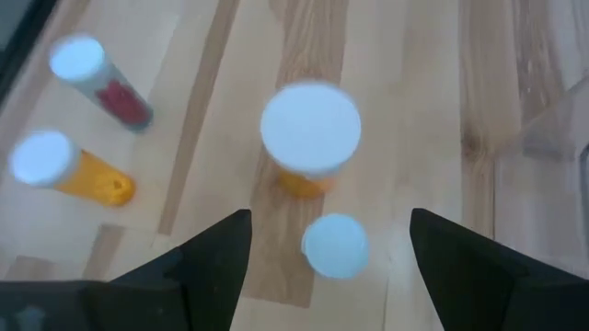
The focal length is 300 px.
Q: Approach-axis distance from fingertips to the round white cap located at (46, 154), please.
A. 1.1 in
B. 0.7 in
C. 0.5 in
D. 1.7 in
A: A
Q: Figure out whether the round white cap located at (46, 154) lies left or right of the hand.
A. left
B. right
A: A
